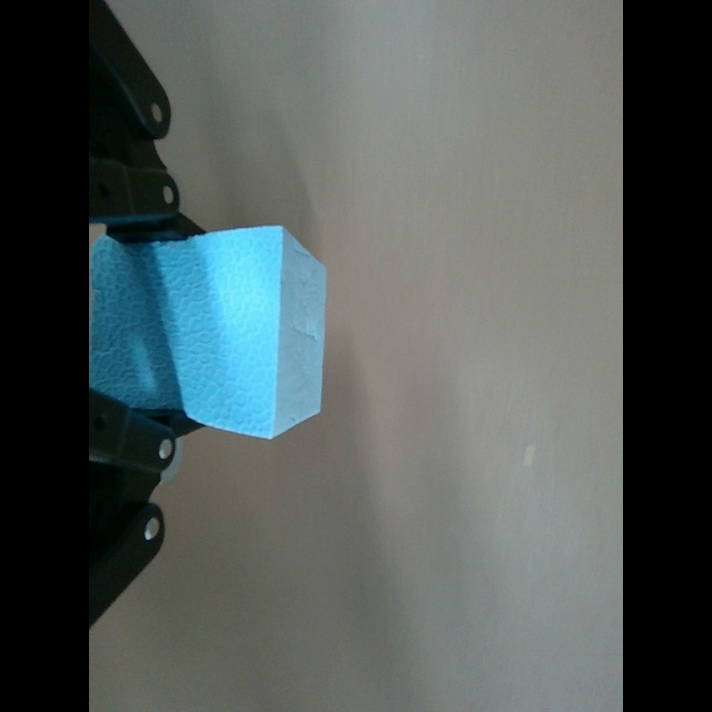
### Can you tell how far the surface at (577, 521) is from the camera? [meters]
0.24

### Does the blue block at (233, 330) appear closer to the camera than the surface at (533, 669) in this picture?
Yes

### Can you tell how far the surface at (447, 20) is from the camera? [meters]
0.22

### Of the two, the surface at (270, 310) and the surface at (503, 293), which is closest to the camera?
surface at (270, 310)

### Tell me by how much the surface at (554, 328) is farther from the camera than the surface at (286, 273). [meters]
0.12

